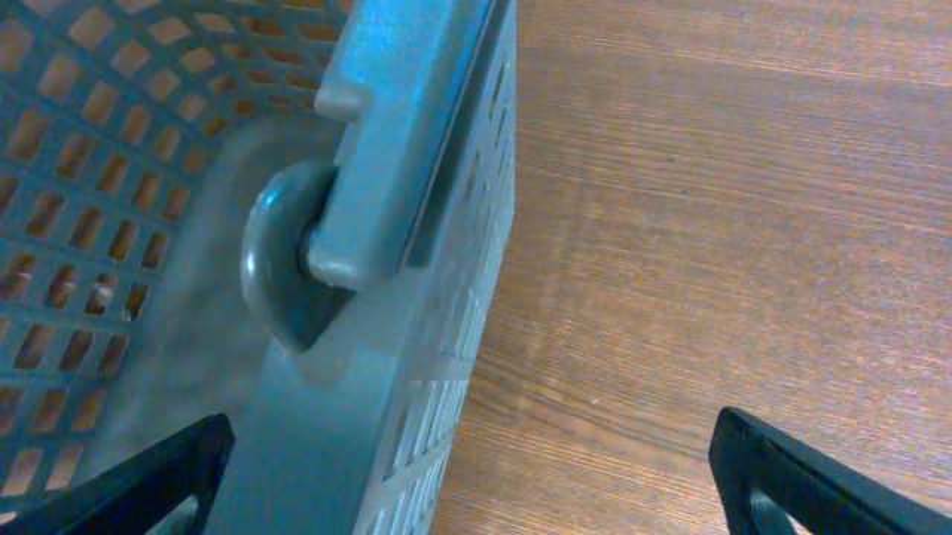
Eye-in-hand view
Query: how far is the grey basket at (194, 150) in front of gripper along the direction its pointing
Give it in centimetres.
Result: Around 27.8 centimeters.
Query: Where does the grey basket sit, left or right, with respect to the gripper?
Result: Left.
